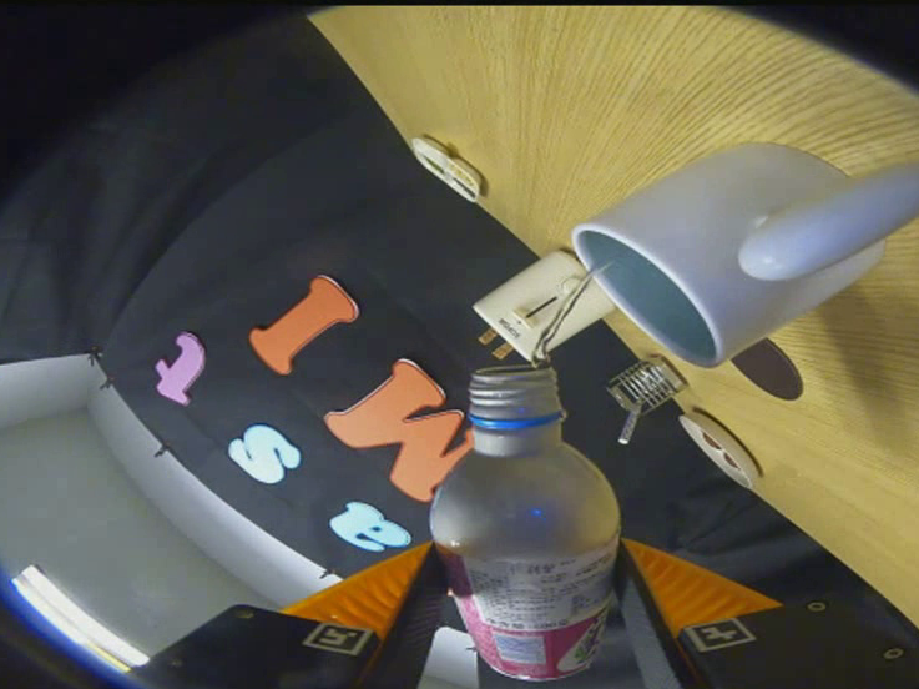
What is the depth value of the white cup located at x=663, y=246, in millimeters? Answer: 97 millimeters.
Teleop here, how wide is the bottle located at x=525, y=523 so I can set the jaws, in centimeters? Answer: 5.8 centimeters.
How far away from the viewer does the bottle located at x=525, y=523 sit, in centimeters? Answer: 10.9 centimeters.
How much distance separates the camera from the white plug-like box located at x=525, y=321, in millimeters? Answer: 416 millimeters.
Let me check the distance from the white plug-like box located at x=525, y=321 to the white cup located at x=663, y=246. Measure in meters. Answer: 0.325 meters.
